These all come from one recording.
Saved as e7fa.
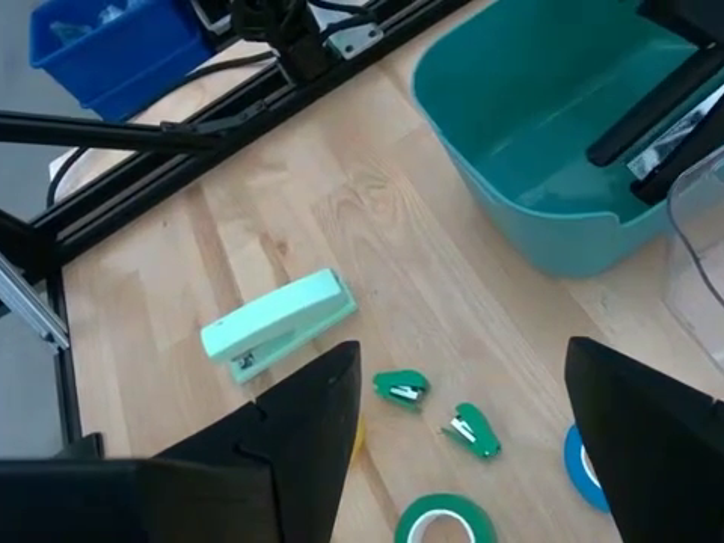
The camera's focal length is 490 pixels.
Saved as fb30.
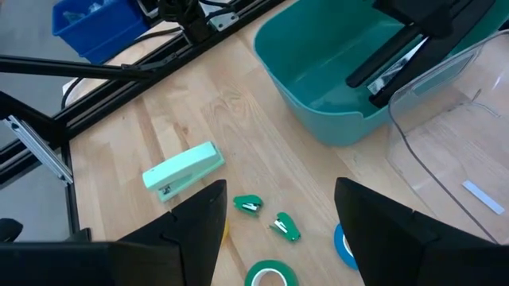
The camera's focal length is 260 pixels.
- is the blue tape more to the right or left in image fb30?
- right
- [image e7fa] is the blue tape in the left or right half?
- right
